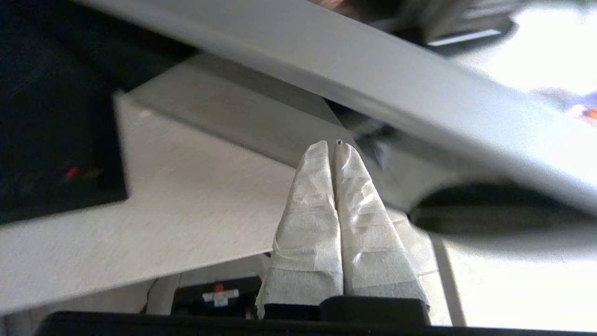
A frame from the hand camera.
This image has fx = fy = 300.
The spot at column 235, row 166 is at a depth of 39 centimetres.
The spot at column 546, row 33 is at a depth of 46 centimetres.
The spot at column 546, row 42 is at a depth of 45 centimetres.
The spot at column 422, row 254 is at a depth of 41 centimetres.
The spot at column 139, row 125 is at a depth of 39 centimetres.
The spot at column 182, row 148 is at a depth of 39 centimetres.
The spot at column 149, row 136 sits 39 centimetres from the camera.
The estimated distance from the spot at column 235, row 166 to the spot at column 149, row 136 is 12 centimetres.
